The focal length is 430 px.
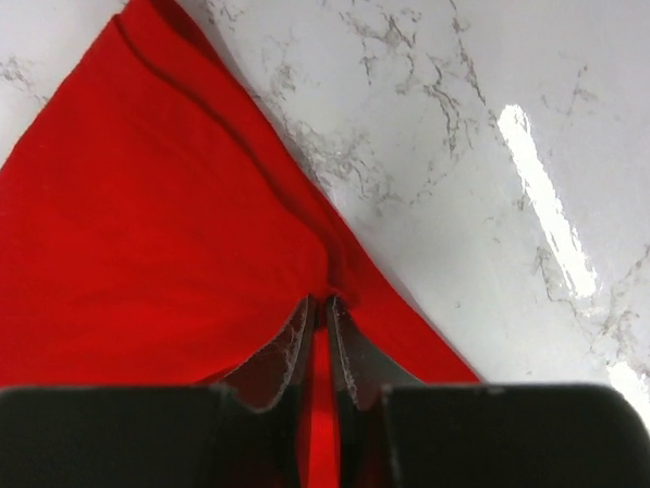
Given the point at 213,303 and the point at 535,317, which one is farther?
the point at 213,303

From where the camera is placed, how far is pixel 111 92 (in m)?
0.149

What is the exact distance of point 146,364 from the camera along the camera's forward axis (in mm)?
207

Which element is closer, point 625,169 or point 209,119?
point 625,169

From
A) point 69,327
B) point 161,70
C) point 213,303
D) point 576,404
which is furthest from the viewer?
point 69,327

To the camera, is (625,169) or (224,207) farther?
(224,207)

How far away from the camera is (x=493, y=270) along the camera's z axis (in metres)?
0.147

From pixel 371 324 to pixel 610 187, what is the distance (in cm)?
9.1

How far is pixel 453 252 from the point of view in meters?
0.148

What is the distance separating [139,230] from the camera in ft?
0.565

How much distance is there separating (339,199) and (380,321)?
5.0 cm

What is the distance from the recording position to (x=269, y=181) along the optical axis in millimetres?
151

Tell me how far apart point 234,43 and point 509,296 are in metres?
0.127

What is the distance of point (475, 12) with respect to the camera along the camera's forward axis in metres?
0.118

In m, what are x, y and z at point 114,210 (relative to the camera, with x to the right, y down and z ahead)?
(-0.085, -0.013, 0.171)

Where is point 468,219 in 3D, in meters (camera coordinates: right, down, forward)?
(0.048, -0.008, 0.142)

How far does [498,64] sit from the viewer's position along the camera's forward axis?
12.2 centimetres

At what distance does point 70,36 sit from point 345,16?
0.101m

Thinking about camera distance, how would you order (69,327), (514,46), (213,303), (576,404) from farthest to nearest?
(69,327) > (213,303) > (514,46) > (576,404)

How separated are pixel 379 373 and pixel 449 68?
0.301ft

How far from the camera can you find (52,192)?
0.575 feet

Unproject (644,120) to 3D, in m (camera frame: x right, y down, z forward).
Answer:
(0.089, -0.035, 0.118)

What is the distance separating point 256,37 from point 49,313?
0.167 meters
